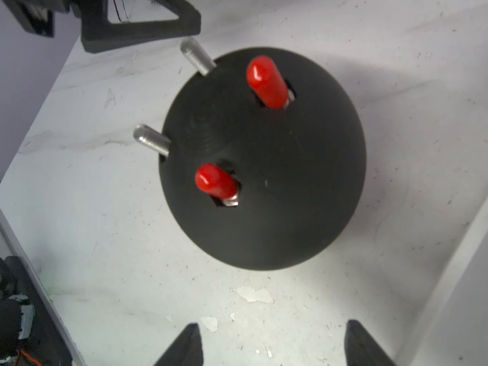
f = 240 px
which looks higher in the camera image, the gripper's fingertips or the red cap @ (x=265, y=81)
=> The red cap @ (x=265, y=81).
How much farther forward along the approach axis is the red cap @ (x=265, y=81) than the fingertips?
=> 28 mm.
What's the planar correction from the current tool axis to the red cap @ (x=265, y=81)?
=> Left: 2 mm and up: 84 mm.
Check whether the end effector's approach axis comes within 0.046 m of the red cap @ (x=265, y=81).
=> No.
